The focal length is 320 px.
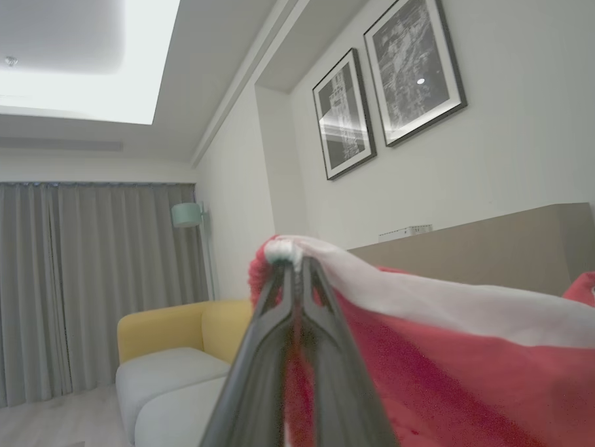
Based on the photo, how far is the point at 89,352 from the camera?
301.1cm

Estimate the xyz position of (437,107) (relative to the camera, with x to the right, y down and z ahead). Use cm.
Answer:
(58.8, -48.5, 136.3)

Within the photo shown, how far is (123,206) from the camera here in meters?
3.536

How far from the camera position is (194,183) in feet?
12.917

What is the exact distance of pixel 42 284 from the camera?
2976mm

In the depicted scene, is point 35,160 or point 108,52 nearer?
point 108,52

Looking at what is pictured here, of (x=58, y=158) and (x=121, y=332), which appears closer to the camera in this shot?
(x=121, y=332)

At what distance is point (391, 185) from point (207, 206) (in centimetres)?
239.2

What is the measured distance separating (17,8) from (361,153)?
217.7cm

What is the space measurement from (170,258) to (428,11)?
3.288 meters

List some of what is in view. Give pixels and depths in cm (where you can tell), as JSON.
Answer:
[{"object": "wooden headboard-like panel", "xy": [497, 246], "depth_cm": 92.3}, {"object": "garment", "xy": [465, 371]}]

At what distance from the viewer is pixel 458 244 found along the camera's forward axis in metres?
1.029

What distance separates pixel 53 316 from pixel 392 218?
325.3 centimetres

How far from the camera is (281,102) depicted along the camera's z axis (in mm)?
2421

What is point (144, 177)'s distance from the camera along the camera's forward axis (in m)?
3.686

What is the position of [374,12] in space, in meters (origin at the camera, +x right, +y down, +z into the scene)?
(0.398, -1.097, 1.694)

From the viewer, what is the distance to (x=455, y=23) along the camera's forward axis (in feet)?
4.302

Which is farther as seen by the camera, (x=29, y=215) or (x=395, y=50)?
(x=29, y=215)
